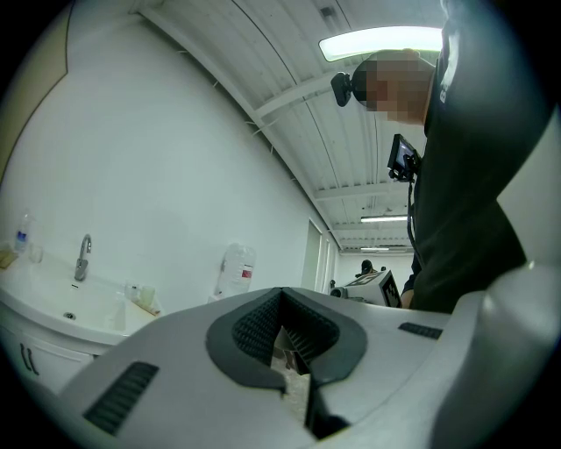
What's the camera's distance to the point at (252,196)?

Approximately 4.8 feet

What's the camera's distance to the point at (368,150)?

Approximately 5.3 feet

What's the camera's distance to the point at (389,226)?

Approximately 10.7 feet

What's the camera's distance to the point at (388,154)?

Approximately 5.0 feet

